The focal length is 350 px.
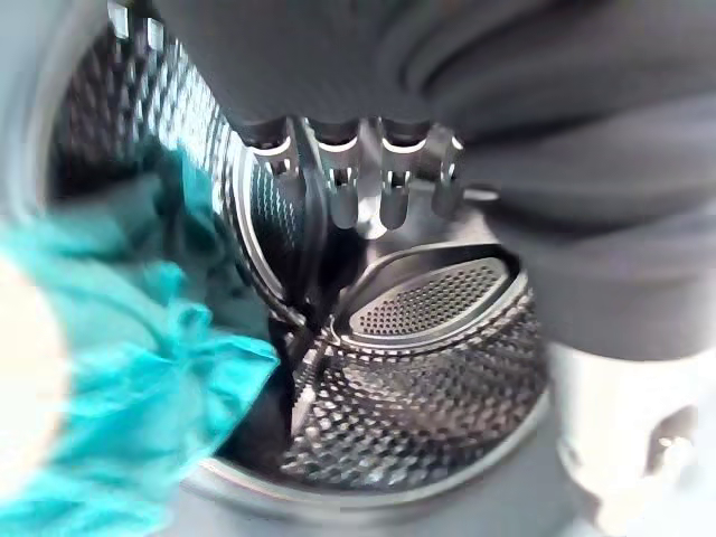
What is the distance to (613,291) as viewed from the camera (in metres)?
0.052

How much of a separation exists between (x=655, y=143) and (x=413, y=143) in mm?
75

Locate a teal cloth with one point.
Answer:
(123, 369)

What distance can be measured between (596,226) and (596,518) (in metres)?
0.073

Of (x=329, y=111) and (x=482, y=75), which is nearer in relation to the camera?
(x=482, y=75)

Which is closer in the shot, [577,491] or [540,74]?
[540,74]

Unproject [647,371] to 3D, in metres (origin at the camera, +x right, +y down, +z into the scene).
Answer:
(0.048, 0.014, 0.060)

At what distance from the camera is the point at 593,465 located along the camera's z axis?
0.074 meters

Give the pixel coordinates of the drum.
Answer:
[437,380]

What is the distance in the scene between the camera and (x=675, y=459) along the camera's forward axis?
6.8 cm

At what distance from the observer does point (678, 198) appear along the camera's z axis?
0.138ft

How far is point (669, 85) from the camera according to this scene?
0.114ft

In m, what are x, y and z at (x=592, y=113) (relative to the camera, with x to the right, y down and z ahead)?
(0.025, -0.020, 0.039)

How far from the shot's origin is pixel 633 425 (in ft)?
0.218

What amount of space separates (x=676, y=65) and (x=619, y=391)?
5.3 centimetres

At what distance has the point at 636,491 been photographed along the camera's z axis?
0.074 m

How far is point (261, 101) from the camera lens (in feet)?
0.207

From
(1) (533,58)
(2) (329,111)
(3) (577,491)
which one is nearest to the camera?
(1) (533,58)

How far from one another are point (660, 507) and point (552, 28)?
15.7 cm
